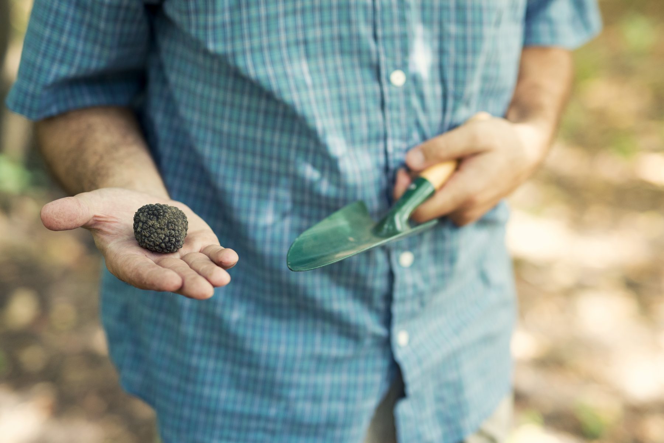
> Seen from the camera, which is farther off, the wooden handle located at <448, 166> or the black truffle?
the wooden handle
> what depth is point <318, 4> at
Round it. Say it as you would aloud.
twenty-six inches
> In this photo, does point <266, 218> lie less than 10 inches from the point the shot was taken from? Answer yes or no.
no
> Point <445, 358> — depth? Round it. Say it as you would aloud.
thirty inches
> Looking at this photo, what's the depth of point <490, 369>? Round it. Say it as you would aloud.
thirty-two inches
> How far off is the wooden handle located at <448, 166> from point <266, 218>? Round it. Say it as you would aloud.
seven inches
